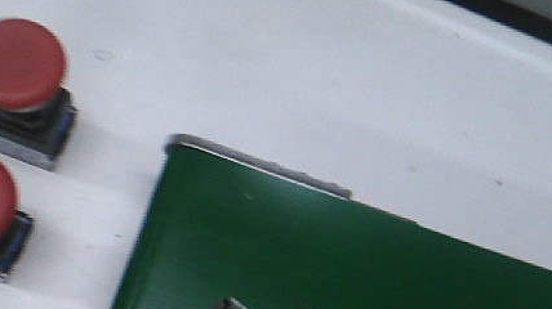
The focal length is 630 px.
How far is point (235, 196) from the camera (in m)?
0.255
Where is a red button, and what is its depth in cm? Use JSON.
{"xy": [14, 57], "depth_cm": 24.2}
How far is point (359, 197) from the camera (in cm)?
34.6
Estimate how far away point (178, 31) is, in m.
0.344
